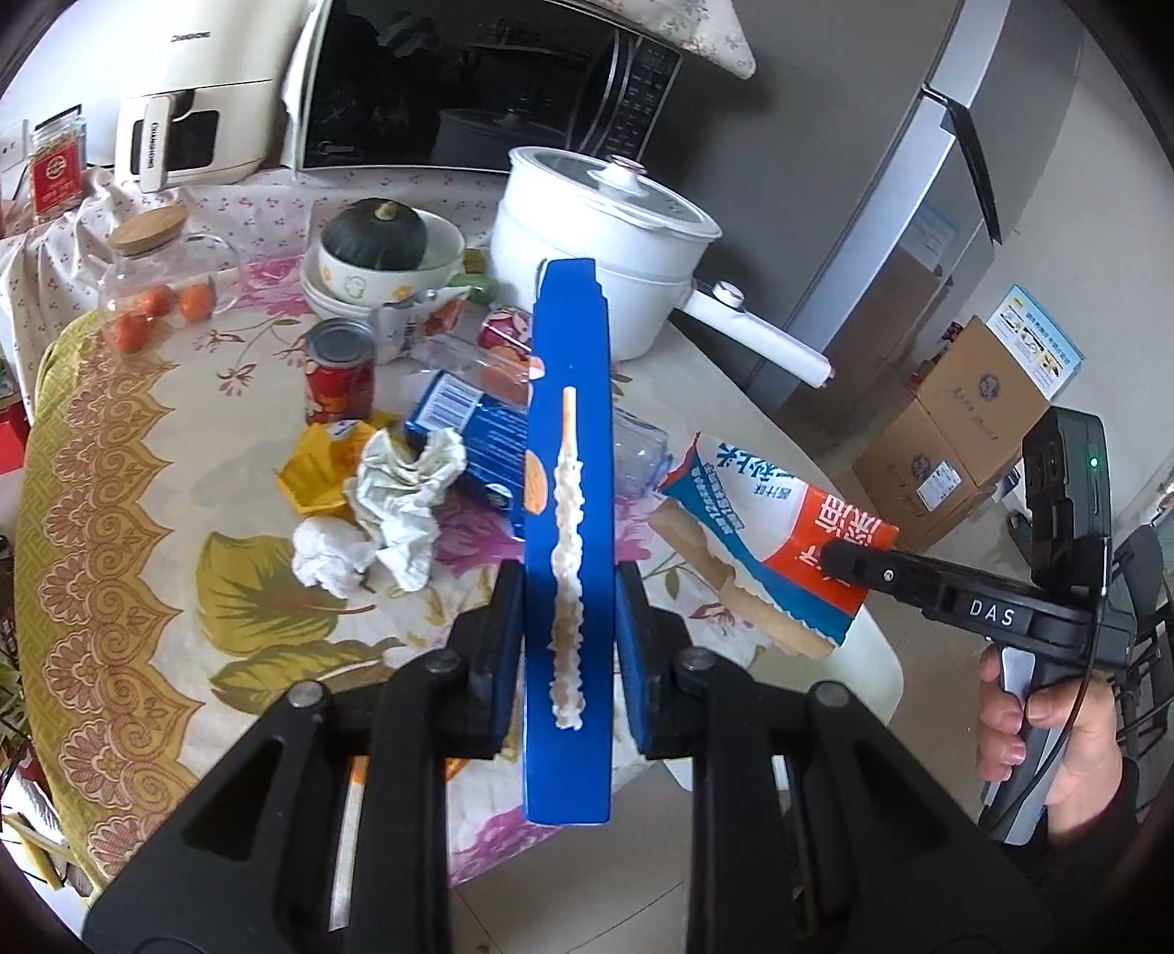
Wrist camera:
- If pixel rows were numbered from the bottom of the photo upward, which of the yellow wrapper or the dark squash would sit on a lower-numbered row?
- the yellow wrapper
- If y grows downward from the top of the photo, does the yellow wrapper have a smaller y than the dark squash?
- no
